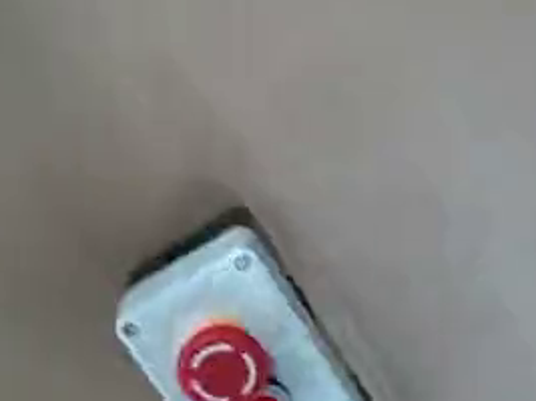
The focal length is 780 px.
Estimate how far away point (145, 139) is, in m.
0.381
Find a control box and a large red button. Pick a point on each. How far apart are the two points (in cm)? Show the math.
Control box: at (215, 321), depth: about 33.6 cm
Large red button: at (223, 365), depth: about 32.8 cm
Difference across the image: about 1.8 cm
Depth difference = 33.6 - 32.8 = 0.8 cm
Distance = sqrt(difference across the image^2 + depth difference^2) = sqrt(1.8^2 + 0.8^2) = 2.0 cm
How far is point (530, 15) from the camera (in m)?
0.362
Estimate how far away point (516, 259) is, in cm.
39.9
